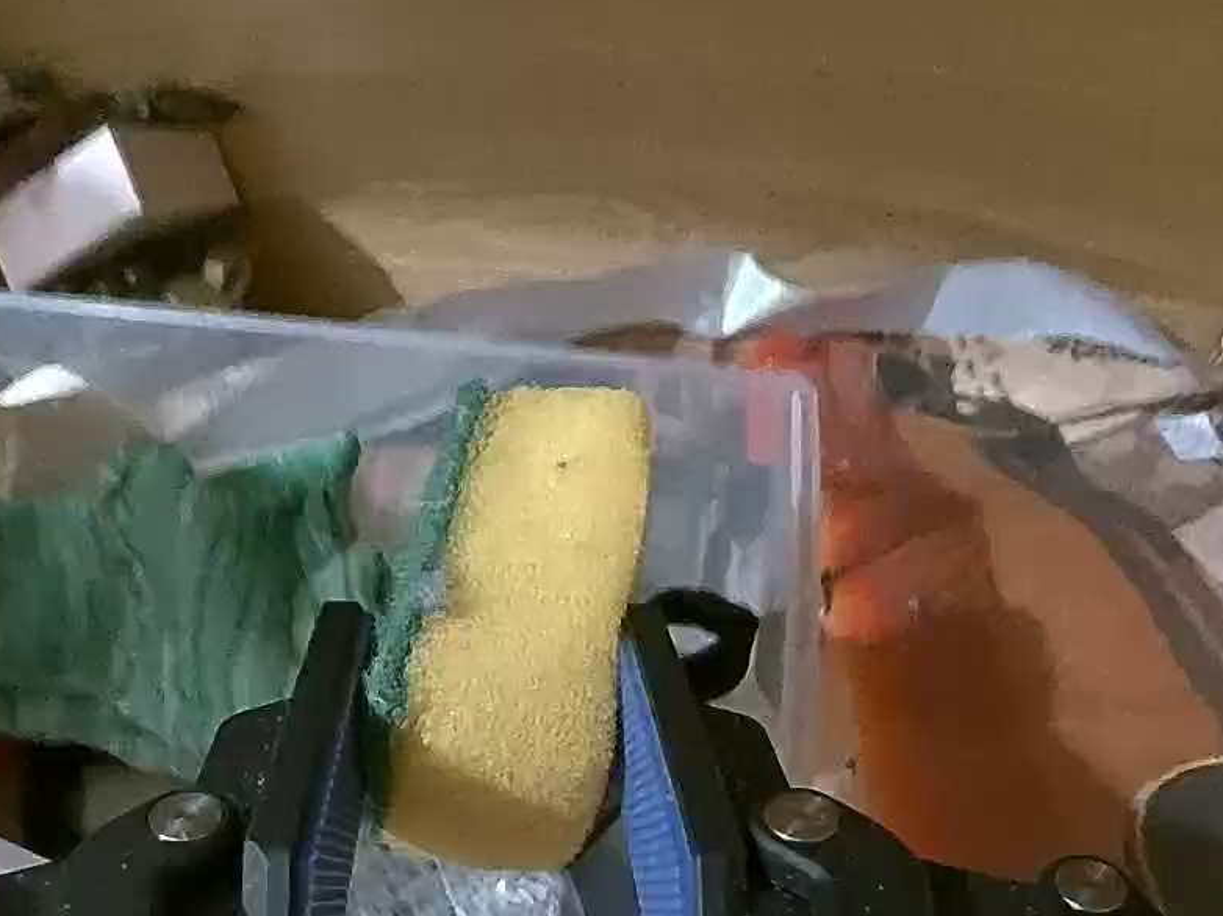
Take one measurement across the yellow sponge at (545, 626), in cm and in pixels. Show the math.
Actual size ≈ 2.3 cm
Edges: (428, 611), (617, 636)
Size in the image = sqrt((617 - 428)^2 + (636 - 611)^2) = 191 px
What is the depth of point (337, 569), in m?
0.164
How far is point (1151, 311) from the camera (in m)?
0.305
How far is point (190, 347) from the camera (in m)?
0.254
